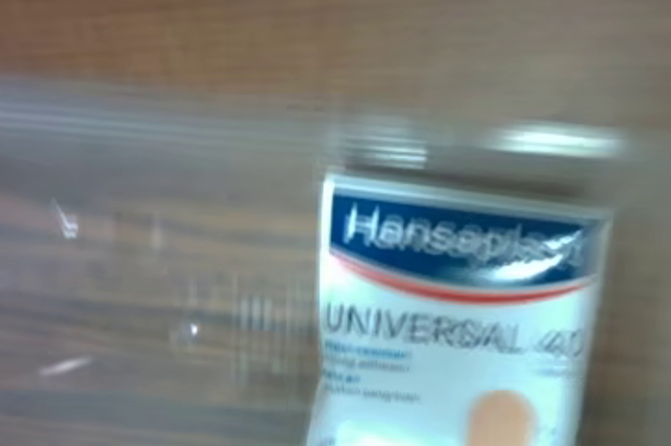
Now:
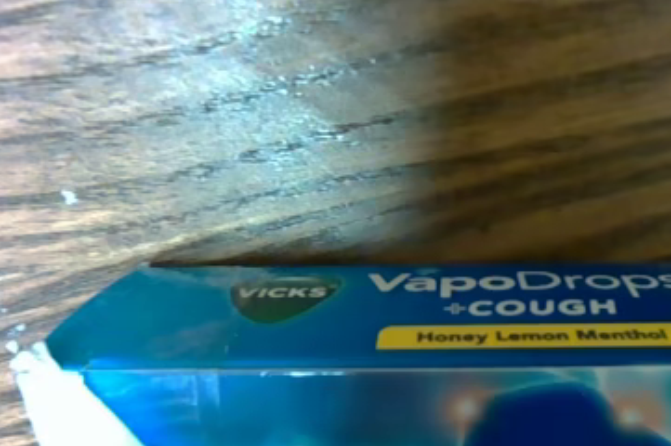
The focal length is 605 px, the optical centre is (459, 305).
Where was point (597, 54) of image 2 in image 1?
out of view
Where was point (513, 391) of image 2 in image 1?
out of view
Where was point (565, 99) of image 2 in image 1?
out of view
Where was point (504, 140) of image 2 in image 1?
out of view
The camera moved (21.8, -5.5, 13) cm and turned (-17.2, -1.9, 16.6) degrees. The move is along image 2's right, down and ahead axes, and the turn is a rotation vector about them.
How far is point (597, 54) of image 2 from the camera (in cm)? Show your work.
Match in image 1: out of view, so can't triangulate
Depth by eye ~ 6.8 cm
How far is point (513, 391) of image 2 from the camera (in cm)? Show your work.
Match in image 1: out of view, so can't triangulate
Depth by eye ~ 5.3 cm
